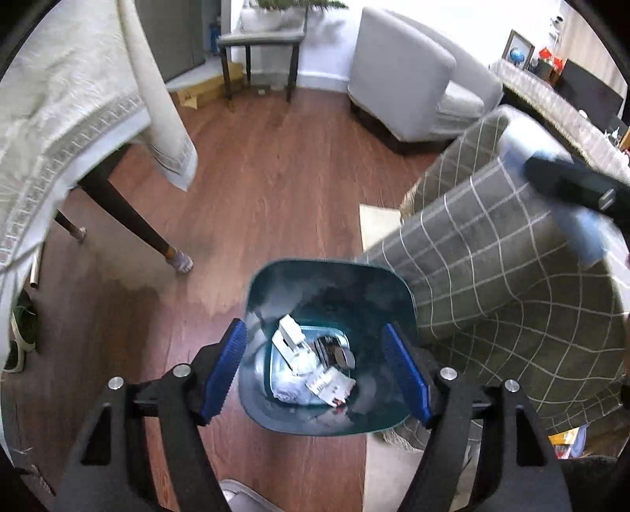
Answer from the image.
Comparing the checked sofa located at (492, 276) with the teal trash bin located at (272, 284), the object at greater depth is the teal trash bin.
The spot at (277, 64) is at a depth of 116.4 centimetres.
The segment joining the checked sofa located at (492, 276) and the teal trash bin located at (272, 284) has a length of 28.9 centimetres.
